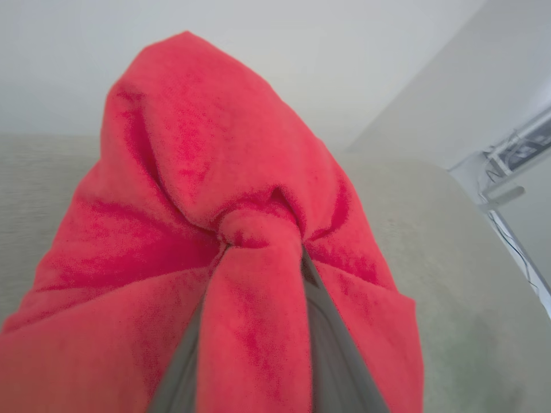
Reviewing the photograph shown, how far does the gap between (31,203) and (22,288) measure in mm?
69

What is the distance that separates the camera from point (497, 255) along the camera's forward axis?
58.7cm

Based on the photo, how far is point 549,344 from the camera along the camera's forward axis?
0.476 metres

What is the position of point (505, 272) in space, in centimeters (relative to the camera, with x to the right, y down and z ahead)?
(46.1, 13.3, 56.1)

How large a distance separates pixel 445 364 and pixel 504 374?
0.421ft

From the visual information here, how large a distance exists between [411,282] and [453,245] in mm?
192

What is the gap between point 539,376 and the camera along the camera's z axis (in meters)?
0.410

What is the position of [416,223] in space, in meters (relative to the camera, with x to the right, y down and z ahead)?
(0.242, 0.029, 0.486)

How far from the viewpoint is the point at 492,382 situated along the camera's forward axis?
0.351 m

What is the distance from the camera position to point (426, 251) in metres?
0.454

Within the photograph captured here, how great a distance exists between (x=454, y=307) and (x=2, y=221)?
51.9cm

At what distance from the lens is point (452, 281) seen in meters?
0.442

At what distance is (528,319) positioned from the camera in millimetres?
492

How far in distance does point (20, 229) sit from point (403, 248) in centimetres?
44.1

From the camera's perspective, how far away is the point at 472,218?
629mm

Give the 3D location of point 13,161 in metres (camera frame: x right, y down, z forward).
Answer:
(-0.223, -0.038, 0.223)

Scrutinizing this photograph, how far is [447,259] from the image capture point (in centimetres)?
47.3
